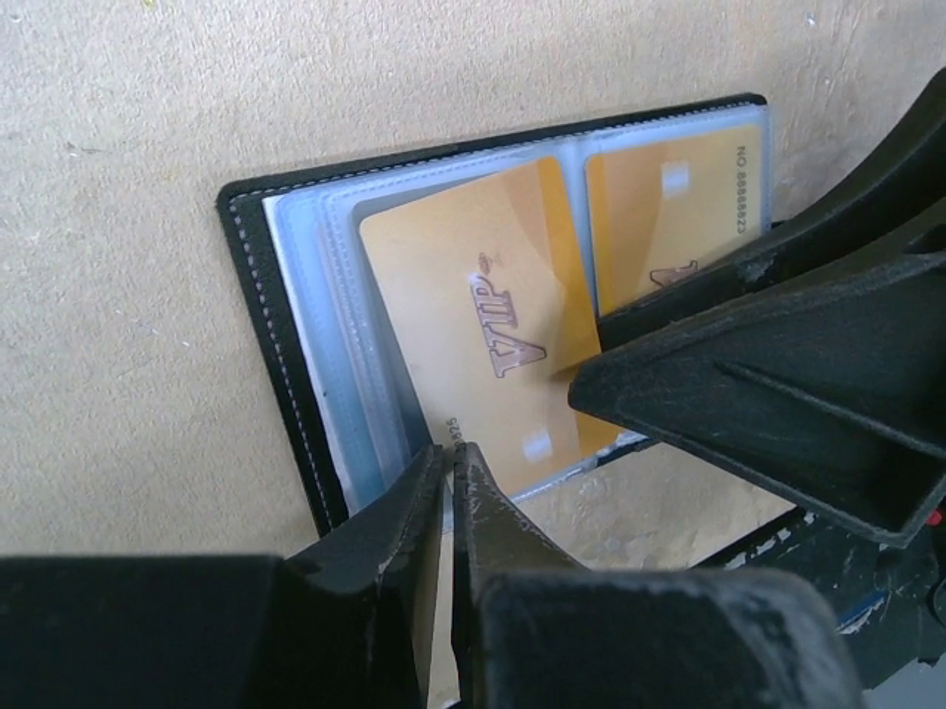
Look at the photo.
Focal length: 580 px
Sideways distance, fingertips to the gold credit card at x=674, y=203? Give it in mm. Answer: That's 65 mm right.
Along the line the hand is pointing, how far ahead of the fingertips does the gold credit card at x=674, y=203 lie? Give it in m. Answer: That'd be 0.063 m.
